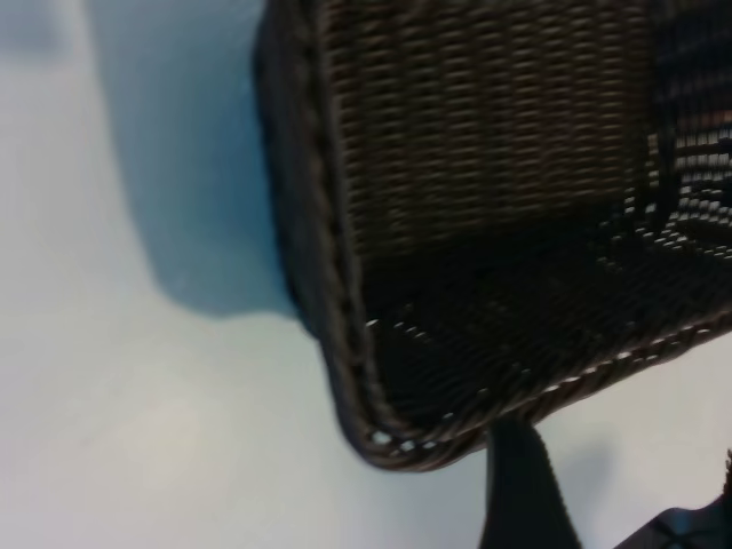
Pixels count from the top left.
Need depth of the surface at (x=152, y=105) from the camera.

20.2 centimeters

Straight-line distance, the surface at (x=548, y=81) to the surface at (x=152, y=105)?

16.3 centimeters

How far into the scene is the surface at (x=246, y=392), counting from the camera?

24.0 centimeters

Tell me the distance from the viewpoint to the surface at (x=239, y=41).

21.0 centimeters

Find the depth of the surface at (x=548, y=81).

25.7 centimeters

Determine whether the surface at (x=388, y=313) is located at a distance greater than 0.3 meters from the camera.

no

